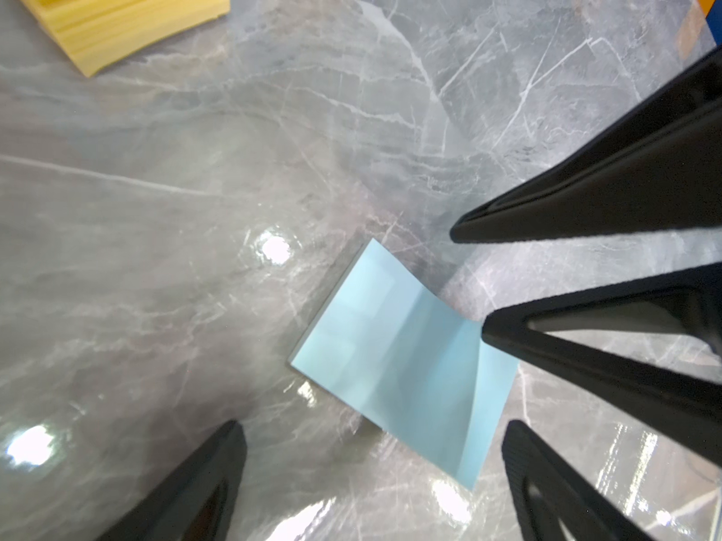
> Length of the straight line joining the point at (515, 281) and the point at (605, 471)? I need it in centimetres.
11.8cm.
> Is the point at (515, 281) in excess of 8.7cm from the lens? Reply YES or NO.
YES.
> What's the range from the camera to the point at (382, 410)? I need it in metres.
0.112m.
